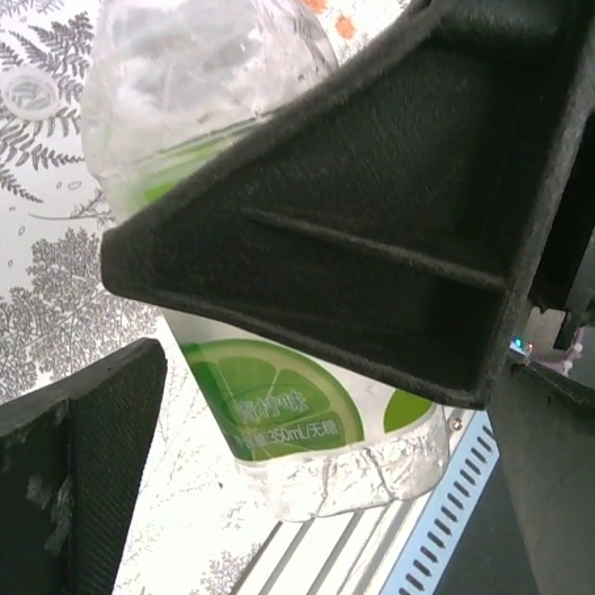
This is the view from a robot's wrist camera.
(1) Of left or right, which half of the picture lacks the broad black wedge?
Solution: left
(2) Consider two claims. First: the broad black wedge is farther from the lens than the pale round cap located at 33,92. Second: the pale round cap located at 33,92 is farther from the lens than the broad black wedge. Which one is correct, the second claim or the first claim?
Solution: the second claim
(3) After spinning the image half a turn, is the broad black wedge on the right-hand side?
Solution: no
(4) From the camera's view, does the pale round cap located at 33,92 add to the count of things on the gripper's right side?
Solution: no
